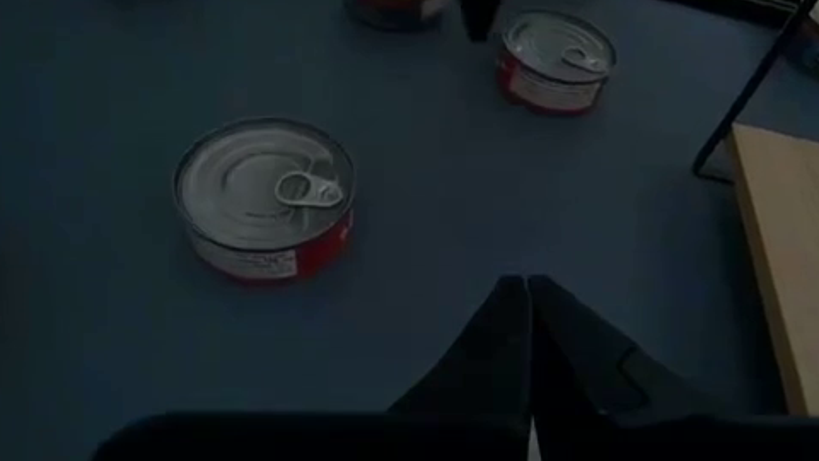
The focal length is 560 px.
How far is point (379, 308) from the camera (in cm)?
27.4
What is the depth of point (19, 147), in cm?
29.3
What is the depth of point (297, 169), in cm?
28.1
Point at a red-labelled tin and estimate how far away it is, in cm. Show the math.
Pixel: (267, 202)
Endpoints: (176, 199), (354, 199)
Span in pixels = 354 − 176 = 178 px
Actual span ≈ 8.0 cm
Distance = focal length × actual span / span in pixels = 560 × 8.0 / 178 = 25.2 cm
